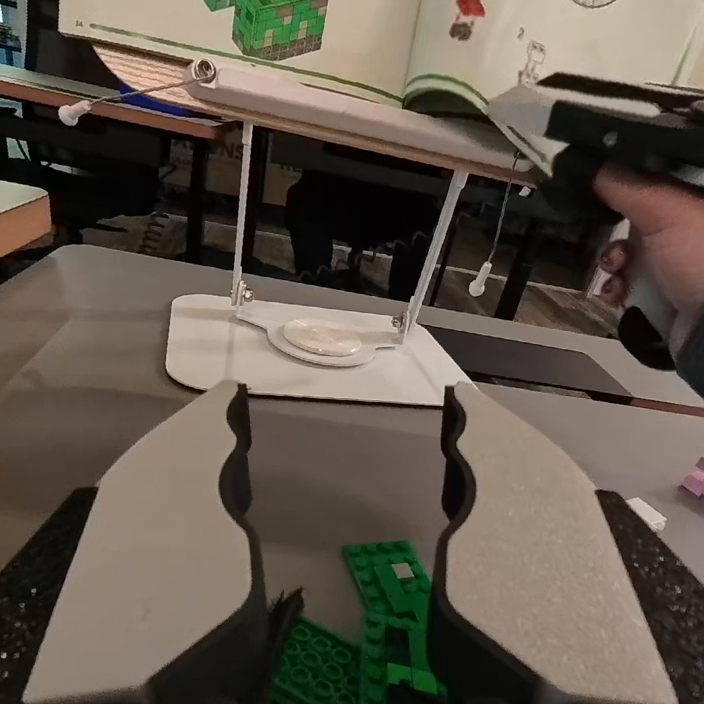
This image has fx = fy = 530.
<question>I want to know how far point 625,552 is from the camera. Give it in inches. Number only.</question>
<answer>3.0</answer>
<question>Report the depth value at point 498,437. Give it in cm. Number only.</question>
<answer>10.4</answer>
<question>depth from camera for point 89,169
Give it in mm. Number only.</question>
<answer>2064</answer>
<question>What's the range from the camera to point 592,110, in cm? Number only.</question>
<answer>23.2</answer>
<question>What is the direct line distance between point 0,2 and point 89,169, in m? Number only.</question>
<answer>3.754</answer>
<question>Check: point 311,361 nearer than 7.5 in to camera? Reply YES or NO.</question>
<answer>NO.</answer>
